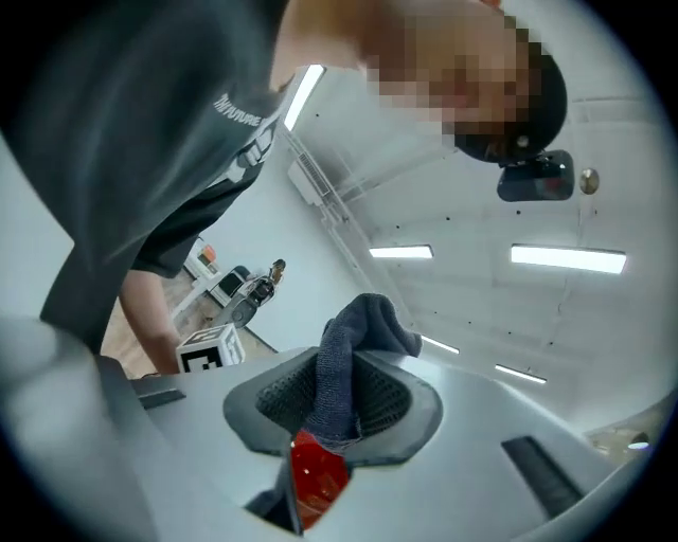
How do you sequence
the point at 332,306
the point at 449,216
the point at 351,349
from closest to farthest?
the point at 351,349, the point at 449,216, the point at 332,306

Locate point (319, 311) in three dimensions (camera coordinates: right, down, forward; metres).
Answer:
(-0.412, 1.091, 3.923)

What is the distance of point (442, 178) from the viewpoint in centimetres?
186.5

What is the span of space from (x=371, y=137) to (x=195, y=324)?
12.294 ft

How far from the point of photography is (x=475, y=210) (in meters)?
1.81

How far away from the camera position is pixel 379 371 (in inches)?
2.81

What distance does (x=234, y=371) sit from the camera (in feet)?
0.21

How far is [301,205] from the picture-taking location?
360.7 centimetres

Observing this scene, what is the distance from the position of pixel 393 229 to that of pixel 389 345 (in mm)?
3571

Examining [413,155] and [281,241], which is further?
[281,241]

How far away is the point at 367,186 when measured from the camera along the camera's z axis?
2.81 m

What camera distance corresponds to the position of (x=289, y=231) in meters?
3.53

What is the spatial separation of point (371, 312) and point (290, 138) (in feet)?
12.86

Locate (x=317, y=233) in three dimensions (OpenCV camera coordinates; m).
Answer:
(-0.451, -0.851, 3.830)

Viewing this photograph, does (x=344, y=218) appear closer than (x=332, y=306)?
Yes

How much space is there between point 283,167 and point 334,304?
361.8 cm

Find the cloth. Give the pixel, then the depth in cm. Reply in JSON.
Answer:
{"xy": [354, 348], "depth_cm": 9.8}

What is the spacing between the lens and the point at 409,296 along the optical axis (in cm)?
464.0
